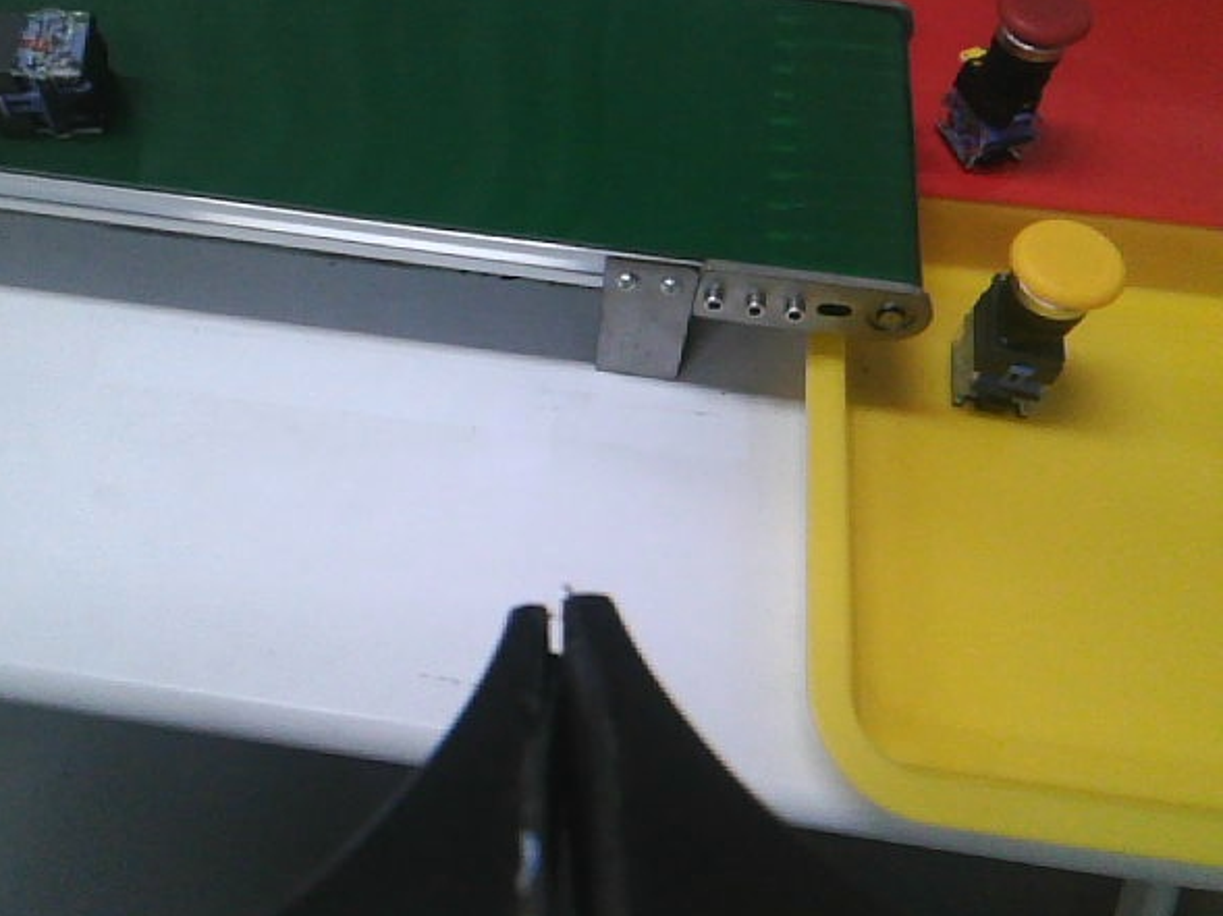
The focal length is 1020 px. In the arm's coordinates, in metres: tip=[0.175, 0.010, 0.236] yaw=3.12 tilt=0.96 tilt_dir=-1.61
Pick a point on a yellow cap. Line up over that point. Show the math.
Yellow cap: pixel (1068, 268)
Going straight down, the gripper lands: below the image
Error right in the image ≈ 0.172 m
Error up in the image ≈ 0.190 m
Image right, in the arm's axes = (cos(yaw), sin(yaw)) = (cos(3.12), sin(3.12)) = (-1.000, 0.022)
Image up, in the arm's axes = (-sin(yaw), cos(yaw)) = (-0.022, -1.000)
Move = error right × image right + error up × image up = 0.172 × (-1.000, 0.022) + 0.190 × (-0.022, -1.000) = (-0.176, -0.186) m
New position = tip + move = (0.175, 0.010) + (-0.176, -0.186) = (-0.001, -0.176) m
Distance to move = √((-0.176)² + (-0.186)²) = 0.256 m
Lined up to begin with (within 0.02 m)? 0.256 ≥ 0.02, so no
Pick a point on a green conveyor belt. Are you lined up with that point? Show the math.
Green conveyor belt: pixel (324, 77)
Going straight down, the gripper lands: below the image
Error right in the image ≈ -0.087 m
Error up in the image ≈ 0.289 m
Image right, in the arm's axes = (cos(yaw), sin(yaw)) = (cos(3.12), sin(3.12)) = (-1.000, 0.022)
Image up, in the arm's axes = (-sin(yaw), cos(yaw)) = (-0.022, -1.000)
Move = error right × image right + error up × image up = -0.087 × (-1.000, 0.022) + 0.289 × (-0.022, -1.000) = (0.081, -0.291) m
New position = tip + move = (0.175, 0.010) + (0.081, -0.291) = (0.256, -0.281) m
Distance to move = √(0.081² + (-0.291)²) = 0.302 m
Lined up (within 0.02 m)? 0.302 ≥ 0.02, so no
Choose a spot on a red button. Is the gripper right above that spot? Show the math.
Red button: pixel (1041, 11)
Going straight down, the gripper lands: below the image
Error right in the image ≈ 0.198 m
Error up in the image ≈ 0.324 m
Image right, in the arm's axes = (cos(yaw), sin(yaw)) = (cos(3.12), sin(3.12)) = (-1.000, 0.022)
Image up, in the arm's axes = (-sin(yaw), cos(yaw)) = (-0.022, -1.000)
Move = error right × image right + error up × image up = 0.198 × (-1.000, 0.022) + 0.324 × (-0.022, -1.000) = (-0.205, -0.320) m
New position = tip + move = (0.175, 0.010) + (-0.205, -0.320) = (-0.030, -0.310) m
Distance to move = √((-0.205)² + (-0.320)²) = 0.380 m
Lined up (within 0.02 m)? 0.380 ≥ 0.02, so no
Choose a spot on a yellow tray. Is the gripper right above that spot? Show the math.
Yellow tray: pixel (1018, 572)
Going straight down, the gripper lands: below the image
Error right in the image ≈ 0.166 m
Error up in the image ≈ 0.116 m
Image right, in the arm's axes = (cos(yaw), sin(yaw)) = (cos(3.12), sin(3.12)) = (-1.000, 0.022)
Image up, in the arm's axes = (-sin(yaw), cos(yaw)) = (-0.022, -1.000)
Move = error right × image right + error up × image up = 0.166 × (-1.000, 0.022) + 0.116 × (-0.022, -1.000) = (-0.169, -0.112) m
New position = tip + move = (0.175, 0.010) + (-0.169, -0.112) = (0.006, -0.102) m
Distance to move = √((-0.169)² + (-0.112)²) = 0.203 m
Lined up (within 0.02 m)? 0.203 ≥ 0.02, so no
